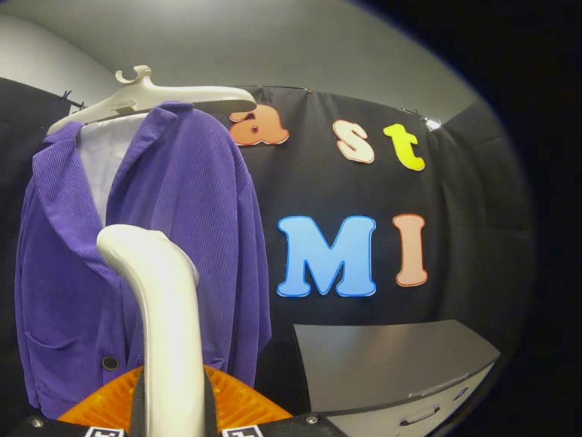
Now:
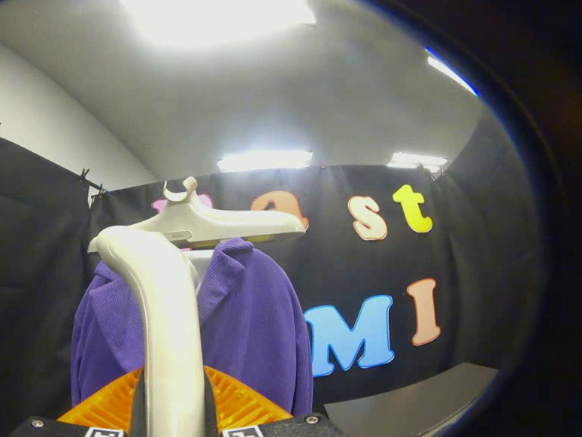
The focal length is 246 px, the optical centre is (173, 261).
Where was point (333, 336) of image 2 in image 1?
[310, 251]
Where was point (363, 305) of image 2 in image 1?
[344, 223]
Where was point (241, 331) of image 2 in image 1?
[169, 178]
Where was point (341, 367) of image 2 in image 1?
[317, 289]
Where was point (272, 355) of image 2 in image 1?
[204, 206]
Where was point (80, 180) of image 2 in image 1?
[62, 100]
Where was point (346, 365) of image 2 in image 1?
[323, 289]
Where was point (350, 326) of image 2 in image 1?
[329, 244]
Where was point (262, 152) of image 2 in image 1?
hidden
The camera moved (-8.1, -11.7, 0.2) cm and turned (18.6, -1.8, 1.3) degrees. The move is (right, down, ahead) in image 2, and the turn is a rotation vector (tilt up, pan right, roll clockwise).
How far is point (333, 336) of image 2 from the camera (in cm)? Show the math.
In image 1: (310, 251)
Lens distortion: too large to triangulate
Estimated depth ≈ 69.5 cm
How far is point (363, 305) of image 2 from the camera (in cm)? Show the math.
In image 1: (344, 223)
Lens distortion: too large to triangulate
Estimated depth ≈ 68.3 cm
